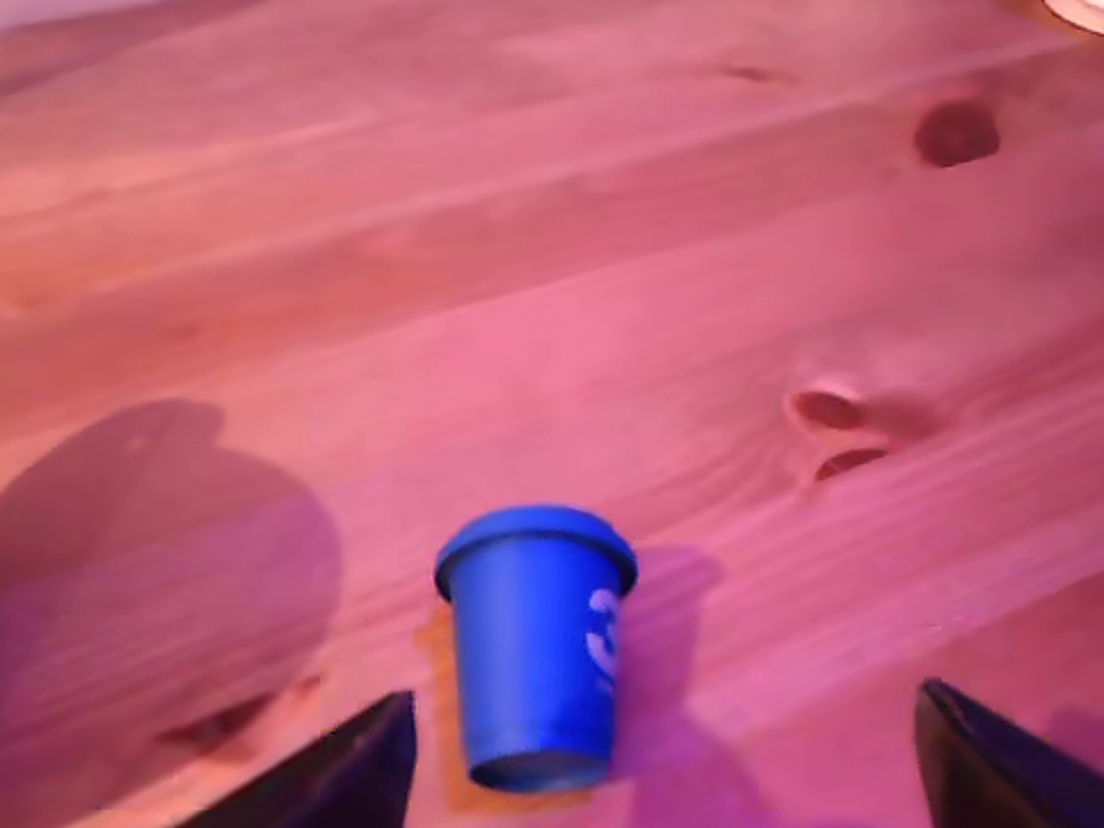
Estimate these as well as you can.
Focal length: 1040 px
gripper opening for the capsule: 2.7 centimeters
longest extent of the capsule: 4.9 centimeters
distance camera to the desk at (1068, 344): 26.4 centimeters
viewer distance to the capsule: 17.0 centimeters
